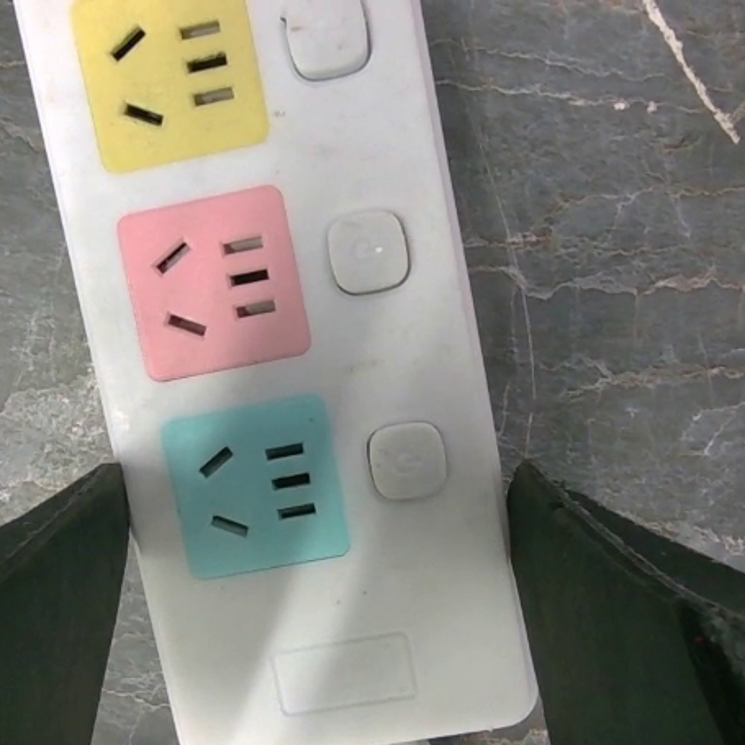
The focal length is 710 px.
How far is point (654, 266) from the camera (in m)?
0.16
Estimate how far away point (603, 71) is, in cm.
16.0
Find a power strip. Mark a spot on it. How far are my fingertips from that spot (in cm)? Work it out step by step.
Where the fingertips would meet: at (319, 475), depth: about 15.0 cm
Power strip: at (241, 121), depth: about 12.4 cm
Forward = object depth - fingertip depth = 12.4 - 15.0 = -2.6 cm
Right of the fingertips: about -1.3 cm
Down from the fingertips: about -6.5 cm
Total distance = sqrt(forward^2 + right^2 + down^2) = sqrt((-2.6)^2 + (-1.3)^2 + (-6.5)^2) = 7.1 cm
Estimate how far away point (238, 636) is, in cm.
13.7
